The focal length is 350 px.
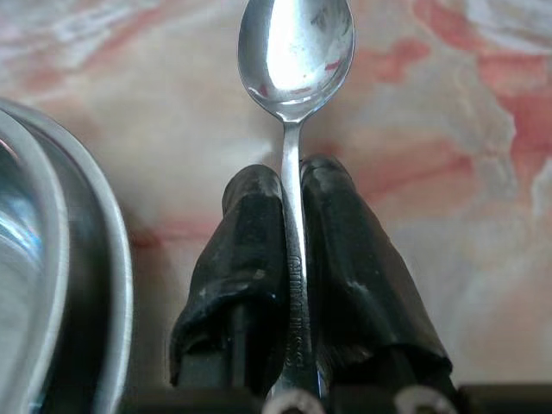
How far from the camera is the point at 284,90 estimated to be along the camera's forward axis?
0.389ft

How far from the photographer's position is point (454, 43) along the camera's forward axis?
17.7 cm

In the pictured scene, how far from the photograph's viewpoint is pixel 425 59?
0.170 meters

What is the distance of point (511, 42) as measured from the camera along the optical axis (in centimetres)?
17.5

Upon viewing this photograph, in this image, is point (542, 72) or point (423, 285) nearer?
point (423, 285)

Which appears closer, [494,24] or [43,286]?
[43,286]

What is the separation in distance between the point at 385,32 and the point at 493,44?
0.054m

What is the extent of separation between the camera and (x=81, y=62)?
18.7cm

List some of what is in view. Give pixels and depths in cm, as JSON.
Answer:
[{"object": "spoon", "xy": [294, 129], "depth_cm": 11.8}]

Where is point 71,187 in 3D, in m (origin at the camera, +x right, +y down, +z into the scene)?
(-0.056, -0.004, 0.095)

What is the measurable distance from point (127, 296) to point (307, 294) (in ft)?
0.170

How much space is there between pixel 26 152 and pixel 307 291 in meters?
0.084

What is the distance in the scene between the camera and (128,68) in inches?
7.14

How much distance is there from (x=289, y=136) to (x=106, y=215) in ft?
0.203

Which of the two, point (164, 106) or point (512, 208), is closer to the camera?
point (512, 208)

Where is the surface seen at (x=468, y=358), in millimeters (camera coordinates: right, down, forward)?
(55, 44, 97)

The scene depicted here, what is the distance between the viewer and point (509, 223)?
11.9cm

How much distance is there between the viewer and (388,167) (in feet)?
0.437
